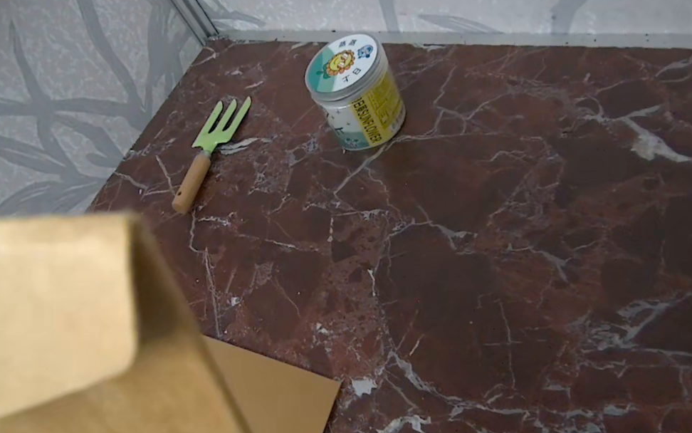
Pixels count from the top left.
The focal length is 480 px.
Q: How much distance separates the camera from the spot at x=446, y=139?
A: 20.1 inches
Q: For the spot at x=186, y=16 and the spot at x=622, y=28, whose distance to the camera is larger?
A: the spot at x=186, y=16
Q: The spot at x=122, y=100 or the spot at x=448, y=404: which one is farther away from the camera?
A: the spot at x=122, y=100
